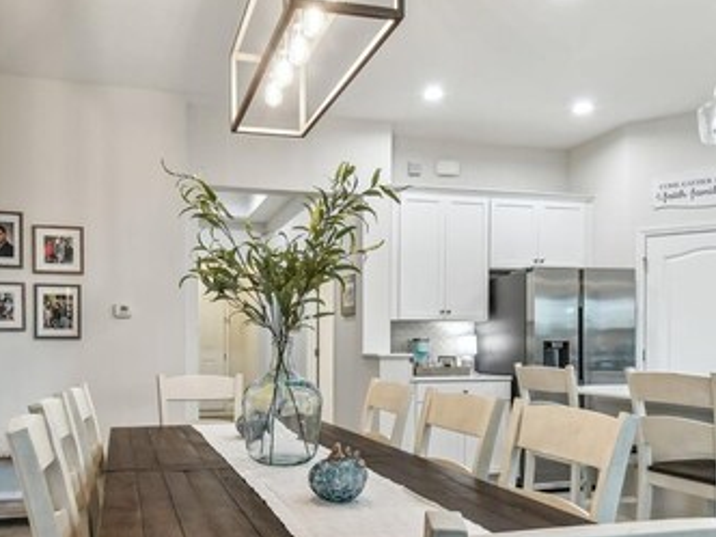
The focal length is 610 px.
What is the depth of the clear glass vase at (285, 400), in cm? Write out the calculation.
Edge pixels: (294, 334), (272, 466)
Actual size ≈ 39.7 cm
Size in the image = √((294 - 272)² + (466 - 334)²) = 134 px
Depth = focal length · actual size / size in the image = 610 · 39.7 / 134 = 180.7 cm
